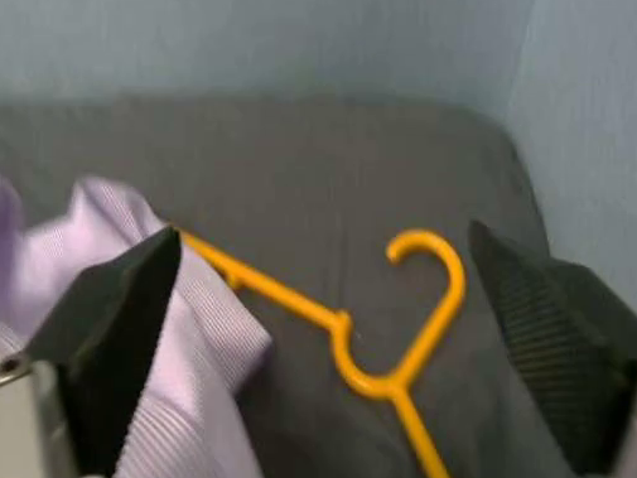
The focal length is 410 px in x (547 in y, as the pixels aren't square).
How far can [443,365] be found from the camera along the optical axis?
0.991 ft

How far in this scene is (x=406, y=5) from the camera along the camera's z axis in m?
0.40

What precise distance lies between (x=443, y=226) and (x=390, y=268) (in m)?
0.06

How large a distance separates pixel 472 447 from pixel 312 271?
0.499ft

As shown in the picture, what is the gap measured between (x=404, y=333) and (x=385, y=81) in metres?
0.22

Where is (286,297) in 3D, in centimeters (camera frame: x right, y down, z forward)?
(-2.5, 3.4, 32.4)

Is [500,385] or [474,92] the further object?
[474,92]

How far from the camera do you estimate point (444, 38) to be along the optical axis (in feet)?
1.36

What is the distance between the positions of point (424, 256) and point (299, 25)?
0.709 feet

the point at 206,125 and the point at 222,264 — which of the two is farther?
the point at 206,125

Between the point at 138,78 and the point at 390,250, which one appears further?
the point at 138,78

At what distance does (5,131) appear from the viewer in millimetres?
454

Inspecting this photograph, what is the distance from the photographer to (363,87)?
1.483 ft

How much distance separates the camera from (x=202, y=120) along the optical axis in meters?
0.45

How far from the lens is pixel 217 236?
1.196 ft

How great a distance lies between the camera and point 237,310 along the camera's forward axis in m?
0.28

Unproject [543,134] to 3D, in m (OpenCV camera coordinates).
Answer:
(0.184, -0.065, 0.350)
